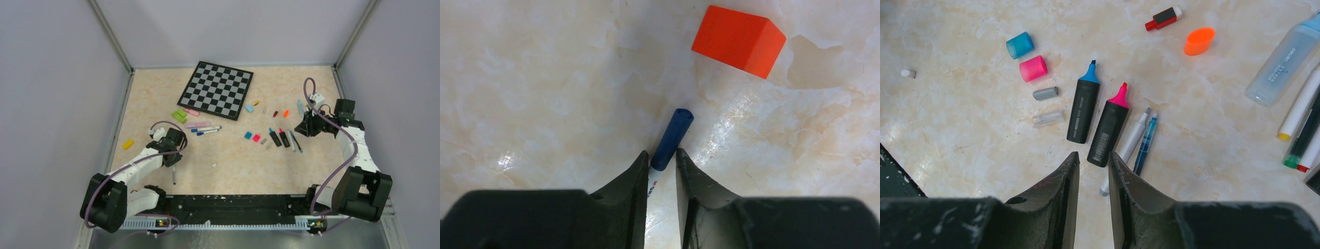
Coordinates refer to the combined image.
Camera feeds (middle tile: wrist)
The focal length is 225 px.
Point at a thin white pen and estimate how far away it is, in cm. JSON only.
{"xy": [654, 179], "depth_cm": 15.8}
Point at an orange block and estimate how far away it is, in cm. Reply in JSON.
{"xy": [737, 39], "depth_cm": 10.8}
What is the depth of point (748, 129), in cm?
14.6
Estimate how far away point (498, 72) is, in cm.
13.2
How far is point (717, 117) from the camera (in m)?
0.14
